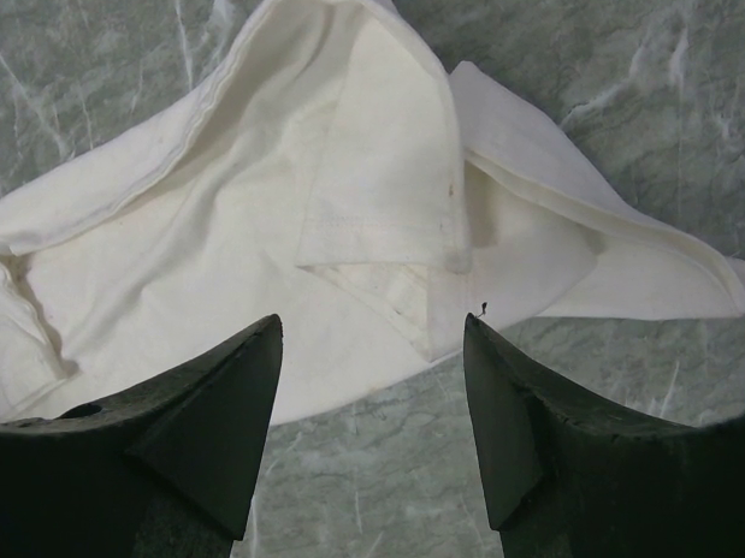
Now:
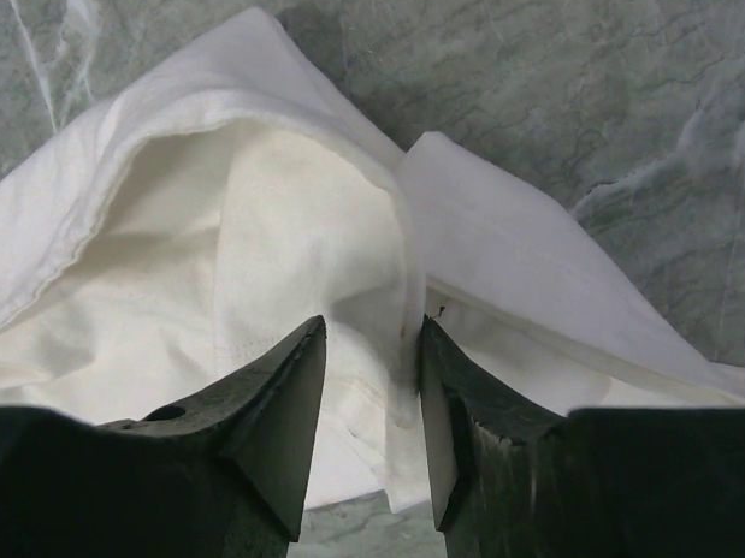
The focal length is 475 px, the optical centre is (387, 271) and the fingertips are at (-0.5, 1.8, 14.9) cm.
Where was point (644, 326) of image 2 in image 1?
[625, 209]
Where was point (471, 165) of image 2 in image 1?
[490, 84]
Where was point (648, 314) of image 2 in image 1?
[623, 204]
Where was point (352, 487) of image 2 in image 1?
[395, 369]
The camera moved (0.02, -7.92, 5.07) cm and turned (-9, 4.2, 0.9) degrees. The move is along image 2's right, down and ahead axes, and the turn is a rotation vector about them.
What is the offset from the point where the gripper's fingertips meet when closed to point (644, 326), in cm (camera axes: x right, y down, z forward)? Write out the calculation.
In image 1: (625, 209)
Lens distortion: small
Corrected for the turn = (625, 209) rotated by (9, -4.2, -0.9) degrees = (588, 131)
Shift in y = 131 - 326 = -195 px
Pixels from centre = 131 - 271 = -140 px
Depth = (focal length * move down - pixels from centre * move ahead) / shift = (475 * (-7.92) - (-140) * 5.07) / (-195) = (-3762 - (-709.8)) / (-195) = -3052.2 / (-195) = 15.7 cm
Right of the camera = (x - centre x) * depth / focal length = (644 - 387) * 15.7 / 475 = 8.5 cm
Down from the camera = (y - centre y) * depth / focal length = (326 - 271) * 15.7 / 475 = 1.8 cm
From the fingertips = (right, down, depth) - fingertips = (8.5, 1.8, 15.7) - (-0.5, 1.8, 14.9) = (9.0, 0.0, 0.8) cm
If I closed now, would that point be between the fingertips? no
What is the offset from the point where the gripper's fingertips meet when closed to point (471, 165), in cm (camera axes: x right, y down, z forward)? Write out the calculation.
In image 1: (490, 84)
Lens distortion: small
Corrected for the turn = (490, 84) rotated by (9, -4.2, -0.9) degrees = (457, -7)
Shift in y = -7 - 165 = -172 px
Pixels from centre = -7 - 271 = -278 px
Depth = (focal length * move down - pixels from centre * move ahead) / shift = (475 * (-7.92) - (-278) * 5.07) / (-172) = (-3762 - (-1409.46)) / (-172) = -2352.54 / (-172) = 13.7 cm
Right of the camera = (x - centre x) * depth / focal length = (471 - 387) * 13.7 / 475 = 2.4 cm
Down from the camera = (y - centre y) * depth / focal length = (165 - 271) * 13.7 / 475 = -3.1 cm
From the fingertips = (right, down, depth) - fingertips = (2.4, -3.1, 13.7) - (-0.5, 1.8, 14.9) = (2.9, -4.9, -1.2) cm
If I closed now, would that point be between the fingertips? no
